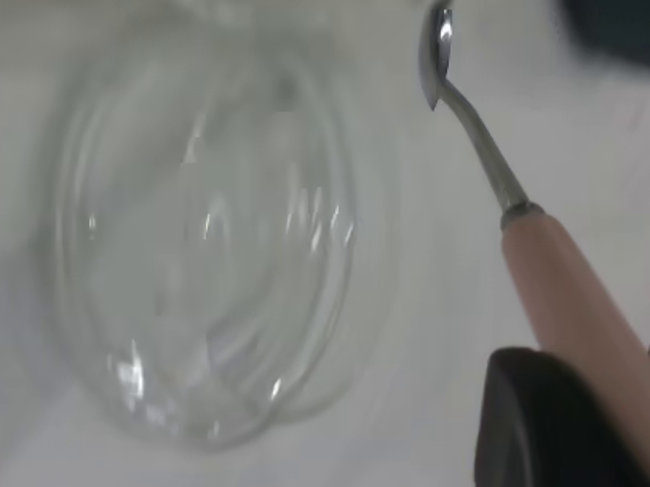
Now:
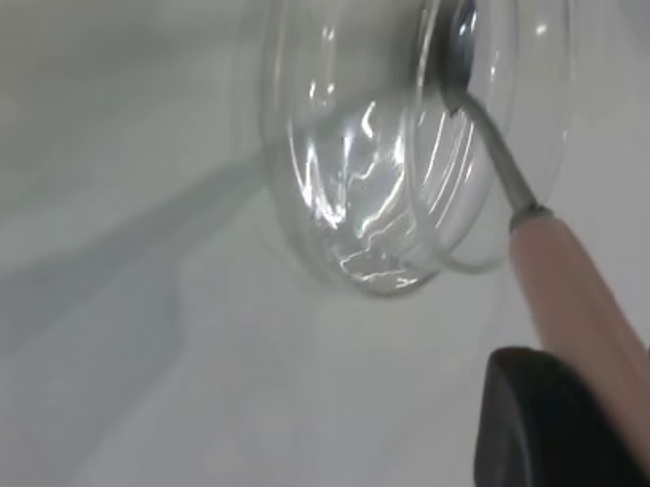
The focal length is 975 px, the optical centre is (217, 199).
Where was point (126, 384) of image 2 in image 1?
out of view
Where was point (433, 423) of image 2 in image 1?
out of view
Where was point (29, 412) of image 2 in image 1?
out of view
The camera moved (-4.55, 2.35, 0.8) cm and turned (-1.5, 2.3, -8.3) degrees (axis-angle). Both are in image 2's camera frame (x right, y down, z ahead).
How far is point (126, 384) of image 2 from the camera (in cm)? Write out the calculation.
In image 1: out of view, so can't triangulate
Depth: about 16.0 cm
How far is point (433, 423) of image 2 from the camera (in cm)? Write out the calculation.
In image 1: out of view, so can't triangulate
Depth: about 25.3 cm
